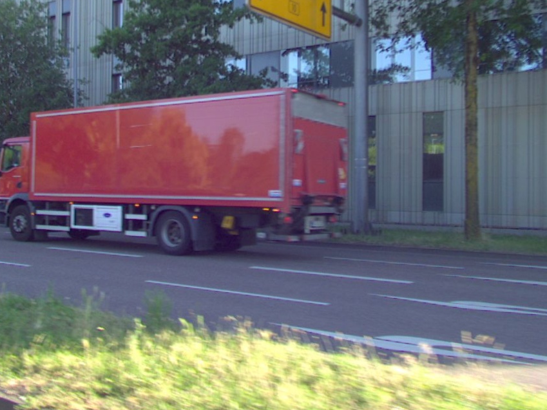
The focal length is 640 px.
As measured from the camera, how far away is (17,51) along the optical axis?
1121 inches

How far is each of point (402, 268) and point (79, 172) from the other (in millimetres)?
7859

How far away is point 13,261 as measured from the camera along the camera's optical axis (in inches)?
476

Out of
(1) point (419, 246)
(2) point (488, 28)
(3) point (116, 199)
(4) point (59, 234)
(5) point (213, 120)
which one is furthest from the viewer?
(2) point (488, 28)

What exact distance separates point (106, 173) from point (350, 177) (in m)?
6.01

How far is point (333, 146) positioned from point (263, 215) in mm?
2359

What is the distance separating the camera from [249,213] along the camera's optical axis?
13.8 meters

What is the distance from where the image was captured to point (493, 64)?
18.7 meters

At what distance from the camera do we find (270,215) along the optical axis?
13459 millimetres

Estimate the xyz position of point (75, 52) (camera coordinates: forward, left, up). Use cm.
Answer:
(2841, 910, 683)

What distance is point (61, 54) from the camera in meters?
25.7

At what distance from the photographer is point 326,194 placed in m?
11.8

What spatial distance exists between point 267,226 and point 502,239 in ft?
29.4

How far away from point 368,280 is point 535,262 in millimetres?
6028

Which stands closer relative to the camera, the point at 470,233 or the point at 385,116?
the point at 385,116

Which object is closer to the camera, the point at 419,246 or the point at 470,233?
the point at 419,246

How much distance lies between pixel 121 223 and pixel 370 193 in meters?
5.79

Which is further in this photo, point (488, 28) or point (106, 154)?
point (488, 28)

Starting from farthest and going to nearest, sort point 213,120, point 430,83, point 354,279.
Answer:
point 430,83 → point 213,120 → point 354,279

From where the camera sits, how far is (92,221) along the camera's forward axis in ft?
52.1

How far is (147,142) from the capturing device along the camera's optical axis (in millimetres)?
14303

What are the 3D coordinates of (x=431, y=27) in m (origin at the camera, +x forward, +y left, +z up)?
(21.90, -5.11, 5.68)

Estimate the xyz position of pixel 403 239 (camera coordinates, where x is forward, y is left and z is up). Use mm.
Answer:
(18446, -3462, -909)
